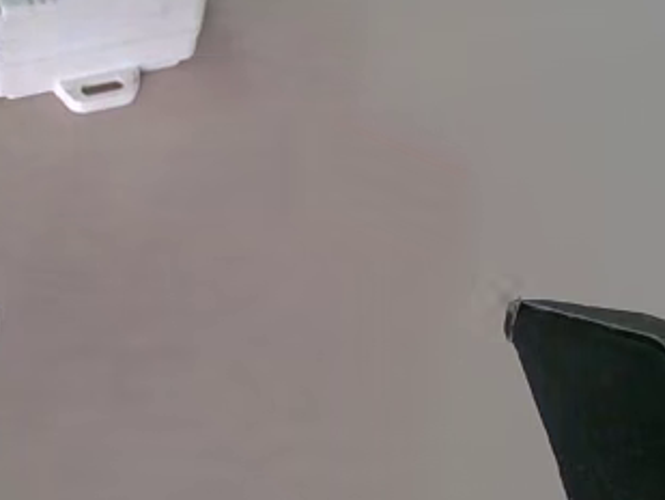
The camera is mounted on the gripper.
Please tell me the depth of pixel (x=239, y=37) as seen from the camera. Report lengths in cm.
approximately 25.1 cm
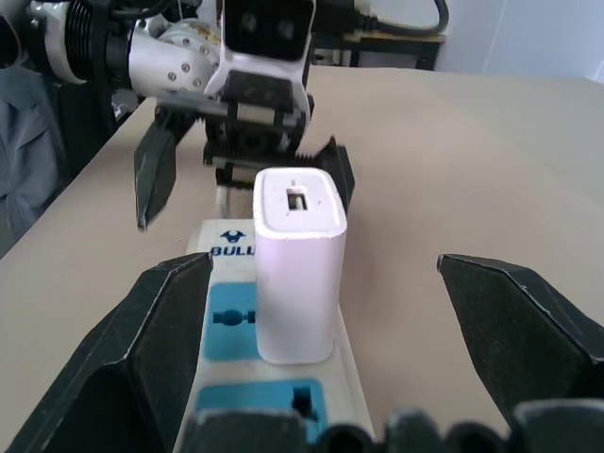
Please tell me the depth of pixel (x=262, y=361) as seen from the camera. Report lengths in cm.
approximately 11.4 cm
